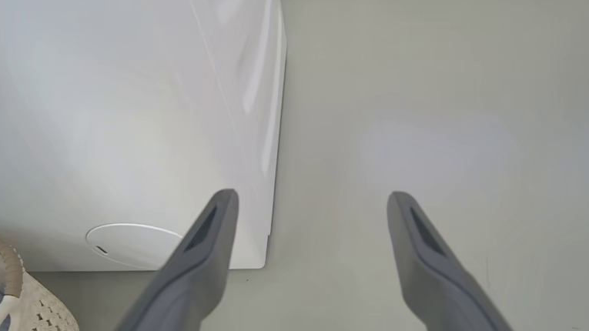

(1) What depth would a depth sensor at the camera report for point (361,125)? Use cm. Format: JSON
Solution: {"value_cm": 51.2}
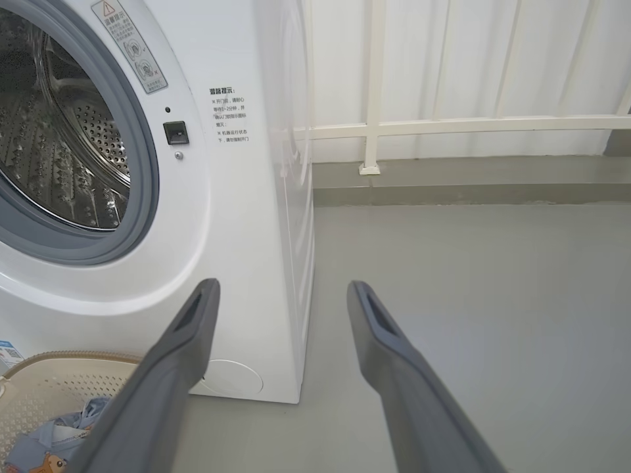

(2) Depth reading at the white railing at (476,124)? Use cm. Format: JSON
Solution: {"value_cm": 102.2}
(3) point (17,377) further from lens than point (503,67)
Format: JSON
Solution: {"value": false}
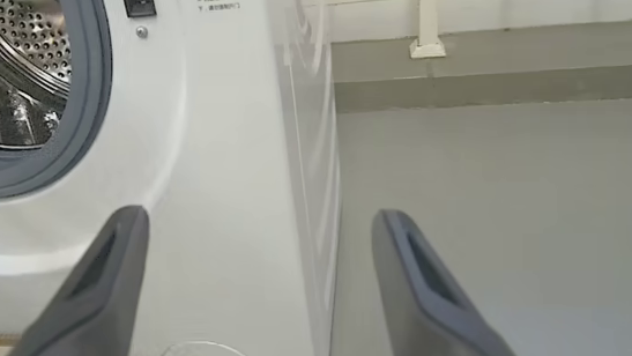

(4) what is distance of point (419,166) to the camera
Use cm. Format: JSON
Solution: {"value_cm": 96.2}
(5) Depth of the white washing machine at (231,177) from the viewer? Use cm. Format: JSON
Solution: {"value_cm": 42.0}
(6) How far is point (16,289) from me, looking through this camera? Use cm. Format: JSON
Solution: {"value_cm": 51.2}
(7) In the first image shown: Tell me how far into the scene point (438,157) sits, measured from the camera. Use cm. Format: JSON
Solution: {"value_cm": 46.5}
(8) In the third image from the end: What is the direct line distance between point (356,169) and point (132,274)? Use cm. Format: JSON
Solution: {"value_cm": 28.2}
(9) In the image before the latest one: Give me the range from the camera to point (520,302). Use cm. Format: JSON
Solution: {"value_cm": 69.8}
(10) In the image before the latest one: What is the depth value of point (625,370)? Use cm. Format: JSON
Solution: {"value_cm": 56.0}
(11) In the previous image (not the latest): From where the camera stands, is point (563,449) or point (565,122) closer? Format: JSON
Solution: {"value": "point (563,449)"}
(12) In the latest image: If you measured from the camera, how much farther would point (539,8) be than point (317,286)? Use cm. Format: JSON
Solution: {"value_cm": 66.4}
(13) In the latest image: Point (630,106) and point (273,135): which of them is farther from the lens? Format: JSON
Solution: {"value": "point (630,106)"}
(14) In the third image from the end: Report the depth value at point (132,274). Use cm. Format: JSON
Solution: {"value_cm": 42.4}
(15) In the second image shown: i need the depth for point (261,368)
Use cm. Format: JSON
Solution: {"value_cm": 45.0}
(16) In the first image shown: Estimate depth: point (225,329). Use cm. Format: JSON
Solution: {"value_cm": 37.8}
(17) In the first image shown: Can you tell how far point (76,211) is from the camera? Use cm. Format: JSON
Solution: {"value_cm": 30.4}
